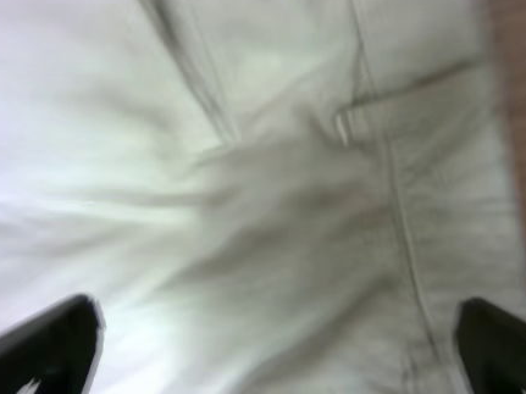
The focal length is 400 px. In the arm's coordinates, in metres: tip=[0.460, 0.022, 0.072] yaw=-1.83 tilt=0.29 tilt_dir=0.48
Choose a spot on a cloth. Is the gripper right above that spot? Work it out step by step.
Cloth: pixel (198, 143)
Going straight down, the gripper lands at: (312, 221)
Error right in the image ≈ -0.049 m
Error up in the image ≈ 0.032 m
Image right, in the arm's axes = (cos(yaw), sin(yaw)) = (cos(-1.83), sin(-1.83)) = (-0.256, -0.967)
Image up, in the arm's axes = (-sin(yaw), cos(yaw)) = (0.967, -0.256)
Move = error right * image right + error up * image up = -0.049 * (-0.256, -0.967) + 0.032 * (0.967, -0.256) = (0.043, 0.039) m
Target = tip + move = (0.460, 0.022) + (0.043, 0.039) = (0.503, 0.061) m
Distance to move = sqrt(0.043^2 + 0.039^2) = 0.058 m
Lined up (within 0.02 m)? 0.058 >= 0.02, so no
